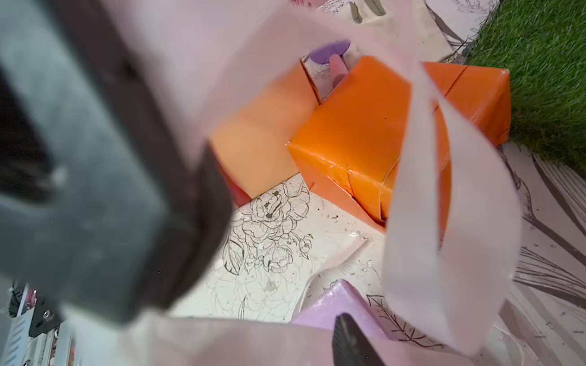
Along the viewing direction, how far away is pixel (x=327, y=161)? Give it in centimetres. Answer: 25.9 centimeters.
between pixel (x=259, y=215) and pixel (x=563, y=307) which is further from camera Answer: That would be pixel (x=259, y=215).
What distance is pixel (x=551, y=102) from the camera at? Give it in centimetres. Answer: 26.8 centimeters, roughly.
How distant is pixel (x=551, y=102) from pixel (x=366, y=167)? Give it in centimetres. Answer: It comes to 16.8 centimeters.
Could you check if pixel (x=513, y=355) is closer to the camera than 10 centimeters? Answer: No.
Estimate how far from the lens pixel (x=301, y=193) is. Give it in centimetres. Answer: Estimated at 35.2 centimeters.
